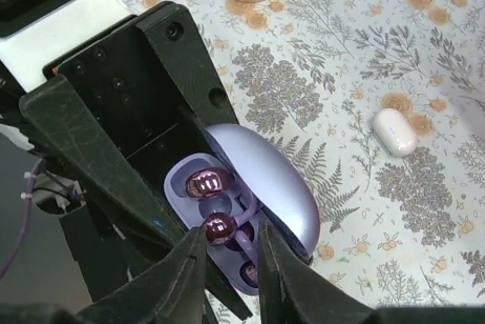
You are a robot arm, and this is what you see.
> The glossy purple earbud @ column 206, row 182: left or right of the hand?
Hmm, left.
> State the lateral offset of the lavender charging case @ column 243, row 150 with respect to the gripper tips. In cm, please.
Looks like 0.4 cm right.
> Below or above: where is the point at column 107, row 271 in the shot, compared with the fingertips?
In the shot, the point at column 107, row 271 is below the fingertips.
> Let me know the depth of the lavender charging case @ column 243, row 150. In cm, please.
About 14.9 cm from the camera.
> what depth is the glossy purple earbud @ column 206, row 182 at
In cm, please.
That's 16.0 cm.
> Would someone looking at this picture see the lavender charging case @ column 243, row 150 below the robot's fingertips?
No.
